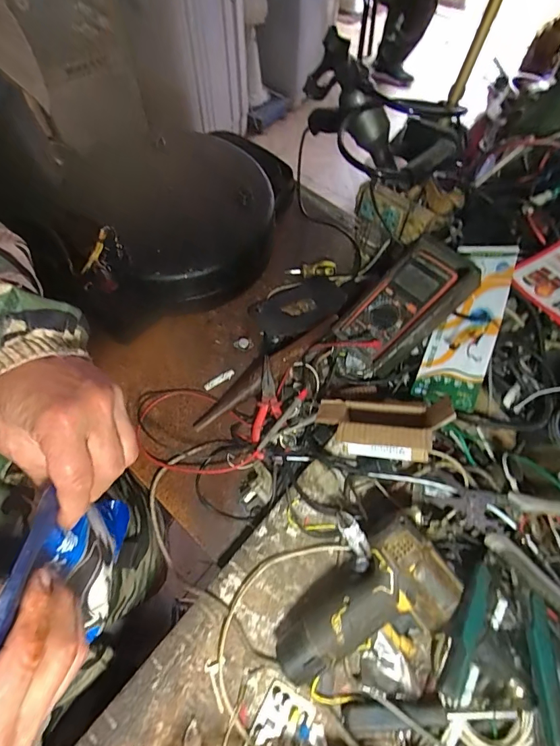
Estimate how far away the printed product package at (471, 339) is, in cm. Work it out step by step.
Edge pixels: (510, 245), (456, 410)
True span across the line of sight: about 24.9 cm
Span in the image = sqrt((510 - 456)^2 + (410 - 245)^2) = 174 px
Focal length: about 400 px
Distance from the camera = focal length * true span / span in the image = 400 * 24.9 / 174 = 57.2 cm
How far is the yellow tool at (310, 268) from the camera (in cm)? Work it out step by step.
Edge pixels: (285, 271), (336, 270)
True span across the line of sight: about 9.0 cm
Span in the image = sqrt((336 - 285)^2 + (271 - 270)^2) = 51 px
Distance from the camera = focal length * true span / span in the image = 400 * 9.0 / 51 = 70.6 cm
